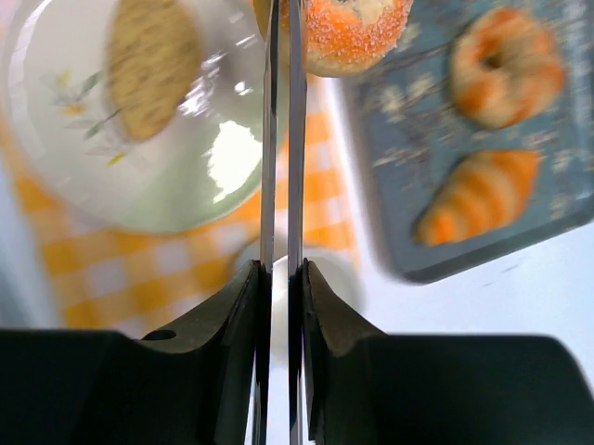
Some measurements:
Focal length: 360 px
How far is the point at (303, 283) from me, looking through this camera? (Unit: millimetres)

Approx. 116mm.

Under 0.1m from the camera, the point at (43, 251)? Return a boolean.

False

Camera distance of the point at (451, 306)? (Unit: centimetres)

Approx. 40.3cm.

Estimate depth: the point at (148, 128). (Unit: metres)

Approx. 0.279m.

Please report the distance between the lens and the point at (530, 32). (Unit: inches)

Approx. 13.2in.

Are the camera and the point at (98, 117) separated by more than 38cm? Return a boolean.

False

